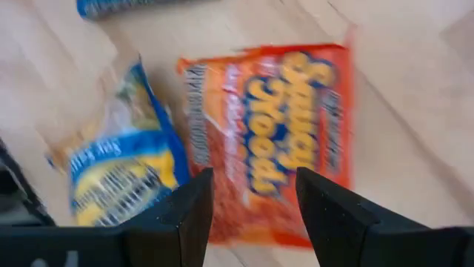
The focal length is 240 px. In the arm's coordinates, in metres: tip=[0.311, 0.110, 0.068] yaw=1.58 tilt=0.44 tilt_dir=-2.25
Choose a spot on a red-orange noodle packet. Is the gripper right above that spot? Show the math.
Red-orange noodle packet: pixel (269, 140)
Where the gripper would land: (280, 154)
Error right in the picture ≈ -0.008 m
Error up in the picture ≈ 0.009 m
Picture right, in the arm's axes = (cos(yaw), sin(yaw)) = (cos(1.58), sin(1.58)) = (-0.009, 1.000)
Picture up, in the arm's axes = (-sin(yaw), cos(yaw)) = (-1.000, -0.009)
Move = error right × picture right + error up × picture up = -0.008 × (-0.009, 1.000) + 0.009 × (-1.000, -0.009) = (-0.009, -0.008) m
Target = tip + move = (0.311, 0.110) + (-0.009, -0.008) = (0.302, 0.102) m
Distance to move = √((-0.009)² + (-0.008)²) = 0.012 m
Lined up (within 0.02 m)? 0.012 < 0.02, so yes
